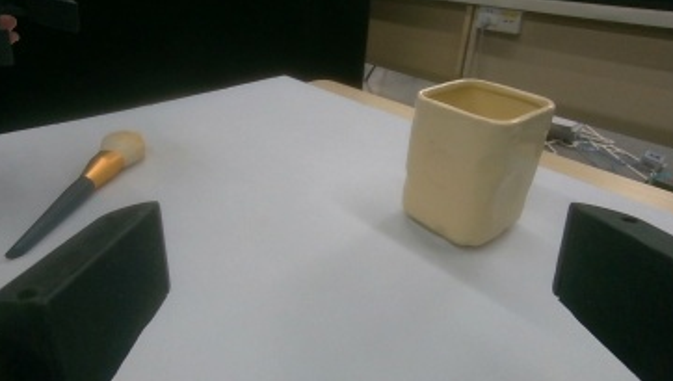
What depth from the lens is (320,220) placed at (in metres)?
0.35

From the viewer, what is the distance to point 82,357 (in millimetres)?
61

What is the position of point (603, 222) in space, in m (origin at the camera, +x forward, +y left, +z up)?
(0.073, -0.047, -0.006)

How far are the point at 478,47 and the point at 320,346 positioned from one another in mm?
1622

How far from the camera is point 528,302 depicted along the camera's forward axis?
0.28m

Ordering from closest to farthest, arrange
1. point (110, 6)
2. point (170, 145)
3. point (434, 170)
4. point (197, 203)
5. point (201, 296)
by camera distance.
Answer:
point (201, 296), point (434, 170), point (197, 203), point (170, 145), point (110, 6)

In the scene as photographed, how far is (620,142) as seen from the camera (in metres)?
2.11

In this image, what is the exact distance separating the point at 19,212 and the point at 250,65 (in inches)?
40.87

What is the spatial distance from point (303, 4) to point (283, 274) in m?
1.25

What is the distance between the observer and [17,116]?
2.669ft

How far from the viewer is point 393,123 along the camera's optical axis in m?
0.55

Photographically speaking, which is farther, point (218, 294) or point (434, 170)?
point (434, 170)

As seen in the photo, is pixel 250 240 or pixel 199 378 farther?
pixel 250 240

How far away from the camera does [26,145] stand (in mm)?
445

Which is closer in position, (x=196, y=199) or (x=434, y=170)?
(x=434, y=170)

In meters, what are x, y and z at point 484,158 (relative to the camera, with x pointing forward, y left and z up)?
(0.277, -0.100, 0.021)

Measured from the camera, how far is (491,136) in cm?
26.8

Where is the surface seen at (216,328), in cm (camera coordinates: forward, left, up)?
(24.9, 7.5, -8.6)

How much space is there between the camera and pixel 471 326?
0.852 ft

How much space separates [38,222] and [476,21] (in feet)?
5.24

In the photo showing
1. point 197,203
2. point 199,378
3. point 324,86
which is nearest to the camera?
point 199,378

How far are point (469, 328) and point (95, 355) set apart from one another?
0.780ft

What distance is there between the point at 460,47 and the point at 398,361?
5.364ft
